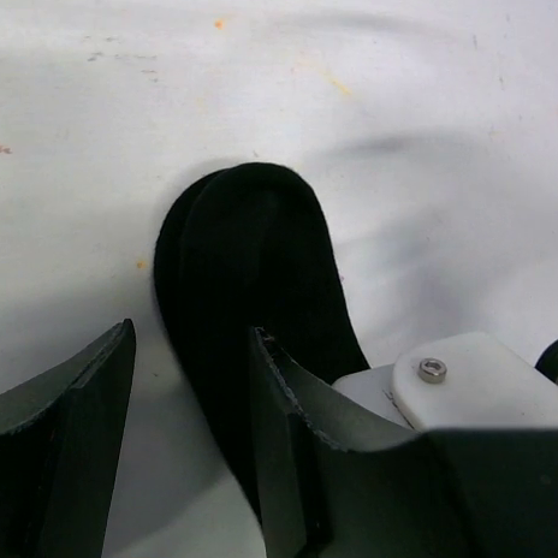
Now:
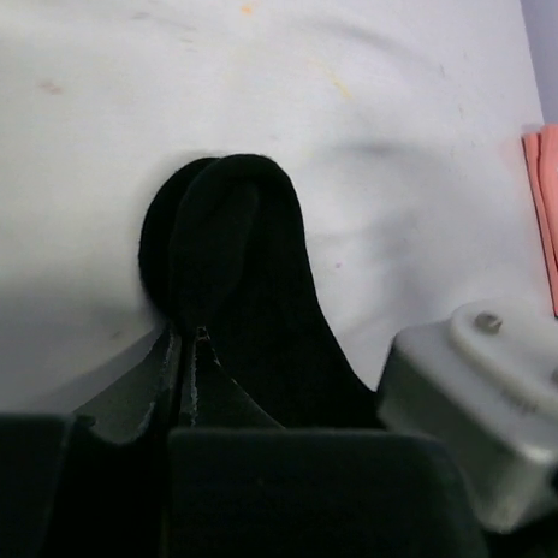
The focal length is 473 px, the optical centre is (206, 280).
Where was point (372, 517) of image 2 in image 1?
on the gripper
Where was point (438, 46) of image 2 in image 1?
[469, 13]
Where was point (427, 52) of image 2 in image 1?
[454, 23]
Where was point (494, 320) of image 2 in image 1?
[438, 368]
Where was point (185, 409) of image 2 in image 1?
on the gripper
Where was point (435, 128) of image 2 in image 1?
[467, 107]
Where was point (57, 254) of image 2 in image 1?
[15, 309]
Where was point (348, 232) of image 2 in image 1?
[353, 241]
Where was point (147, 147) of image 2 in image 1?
[108, 188]
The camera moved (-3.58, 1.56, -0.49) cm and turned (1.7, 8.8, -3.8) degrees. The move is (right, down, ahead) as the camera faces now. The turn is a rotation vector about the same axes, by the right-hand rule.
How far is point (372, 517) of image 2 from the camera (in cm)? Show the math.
Match in image 1: it moves with the camera, so can't triangulate
Depth ≈ 3.1 cm
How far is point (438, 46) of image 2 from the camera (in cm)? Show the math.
Match in image 1: (469, 13)
Lens distortion: small
Without the rotation = (469, 13) rotated by (-1.7, -8.8, 3.8) degrees = (392, 63)
Disparity in x = 392 - 438 = -46 px
Pixels from centre = 392 - 206 = 186 px
Depth = (focal length · move right - pixels from centre · move ahead) / disparity = (473 · (-3.58) - 186 · (-0.49)) / (-46) = (-1693.34 - (-91.14)) / (-46) = -1602.2 / (-46) = 34.8 cm
